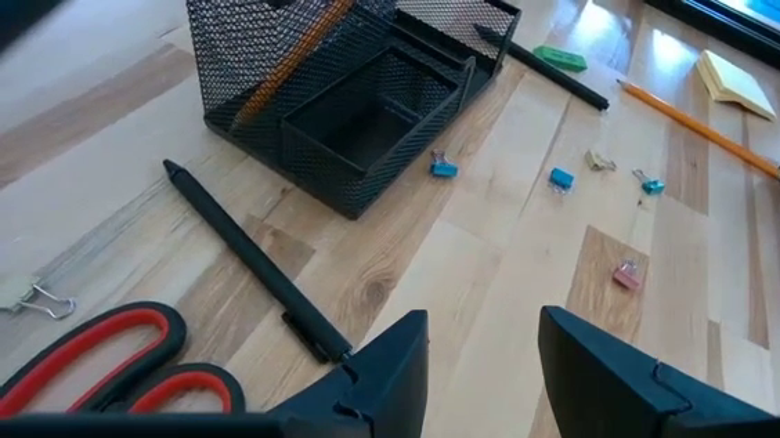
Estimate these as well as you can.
Would rotating the camera to the right push the red-handled scissors further from the centre of view?
Yes.
With x set to the red-handled scissors's center column, would img[:, x:] contain the green eraser's center?
Yes.
On which side should I place a label so it stays clear of the green eraser, left or right?
Left.
A rangefinder aimed at the green eraser accidentally measured the red-handled scissors instead. Is the resulting reading for the green eraser too low or too high?
Too low.
Moving straight at a fixed speed, which of the green eraser or the red-handled scissors would take the camera more seconds to touch?
The green eraser.
If a banner gradually covered the image from the top down, which of the red-handled scissors or the green eraser would be hidden first?
The green eraser.
